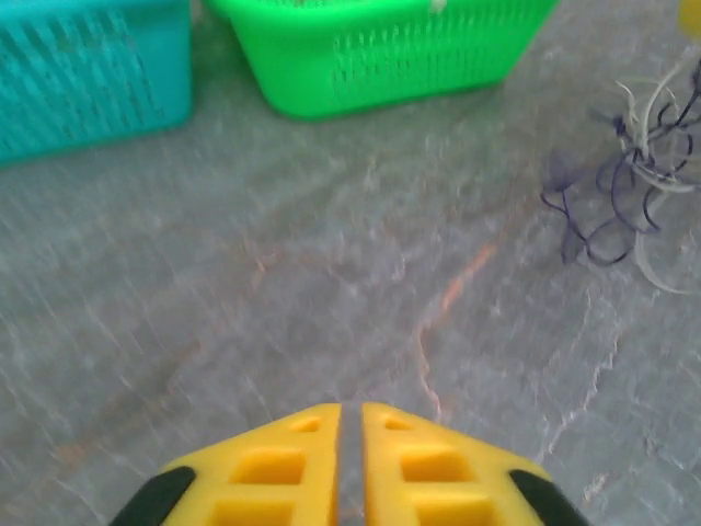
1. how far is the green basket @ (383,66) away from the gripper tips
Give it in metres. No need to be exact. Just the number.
0.23
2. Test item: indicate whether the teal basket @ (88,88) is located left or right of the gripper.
left
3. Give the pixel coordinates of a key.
not in this picture
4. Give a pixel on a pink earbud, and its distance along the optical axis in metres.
no pink earbud visible
